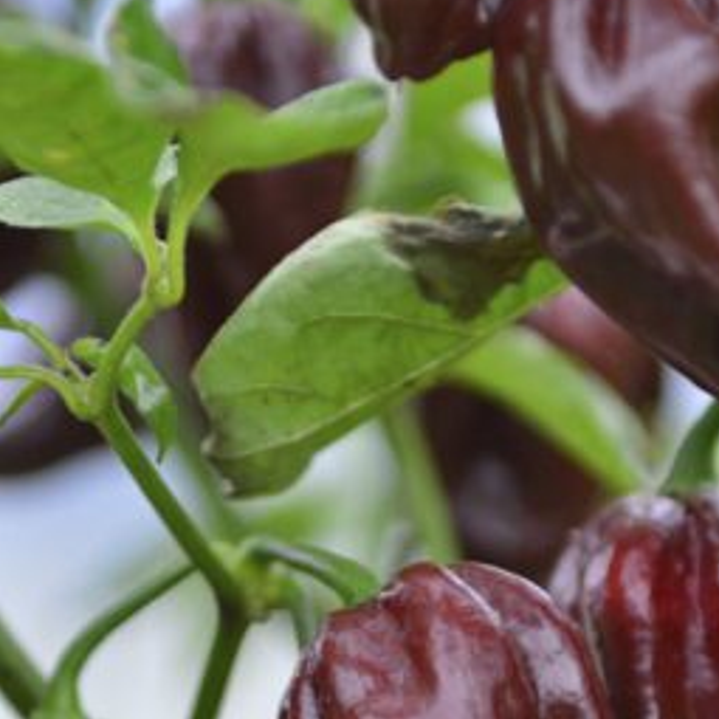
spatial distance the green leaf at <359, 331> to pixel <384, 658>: 0.035m
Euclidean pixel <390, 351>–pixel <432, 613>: 0.030m
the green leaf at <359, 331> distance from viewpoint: 0.473m
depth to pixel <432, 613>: 0.462m
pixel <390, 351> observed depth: 0.477m
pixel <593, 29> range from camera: 0.434m
